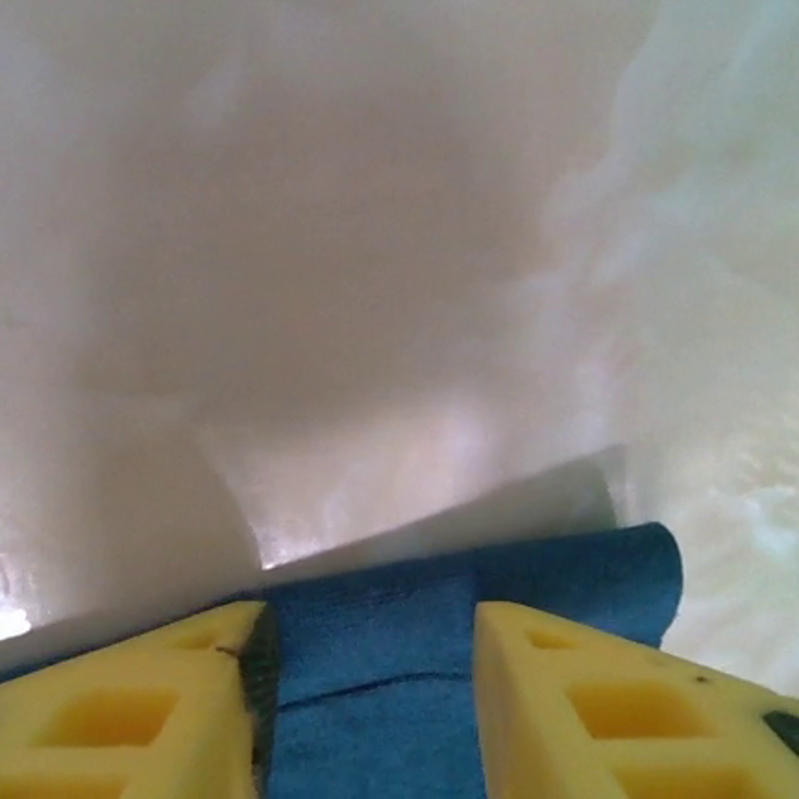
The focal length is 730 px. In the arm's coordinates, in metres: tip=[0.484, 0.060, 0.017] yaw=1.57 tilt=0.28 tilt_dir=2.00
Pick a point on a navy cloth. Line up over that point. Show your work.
Navy cloth: pixel (376, 720)
Going straight down, the gripper lands at: (370, 625)
Offset right in the picture: about 0.002 m
Offset up in the picture: about -0.018 m
Picture right, in the arm's axes = (cos(yaw), sin(yaw)) = (cos(1.57), sin(1.57)) = (0.001, 1.000)
Picture up, in the arm's axes = (-sin(yaw), cos(yaw)) = (-1.000, 0.001)
Move = offset right * picture right + offset up * picture up = 0.002 * (0.001, 1.000) + (-0.018) * (-1.000, 0.001) = (0.018, 0.002) m
New position = tip + move = (0.484, 0.060) + (0.018, 0.002) = (0.502, 0.062) m
Length of the move = sqrt(0.018^2 + 0.002^2) = 0.018 m
Lined up to begin with (within 0.02 m)? 0.018 < 0.02, so yes
